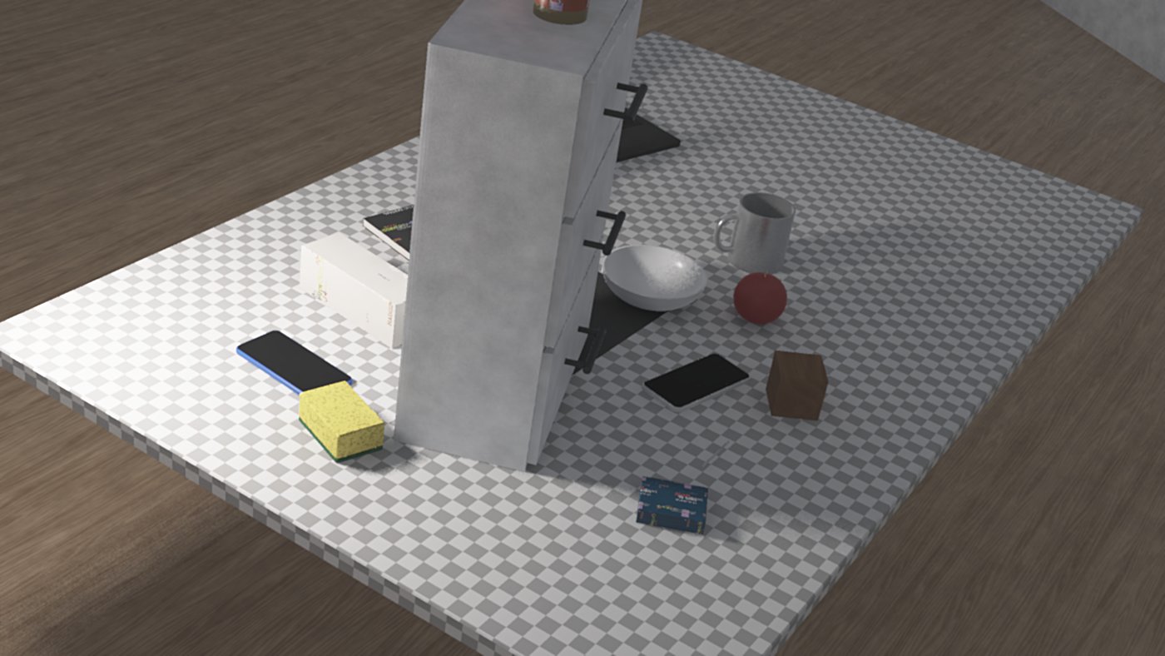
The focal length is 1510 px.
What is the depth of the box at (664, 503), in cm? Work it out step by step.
Actual size: about 7.9 cm
Endpoints: (639, 499), (705, 511)
Size in pixels = sqrt((705 - 639)^2 + (511 - 499)^2) = 67 px
Distance = focal length * actual size / size in pixels = 1510 * 7.9 / 67 = 178.0 cm
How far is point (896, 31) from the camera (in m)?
5.298
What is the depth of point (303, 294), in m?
2.089
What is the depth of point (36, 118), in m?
3.831
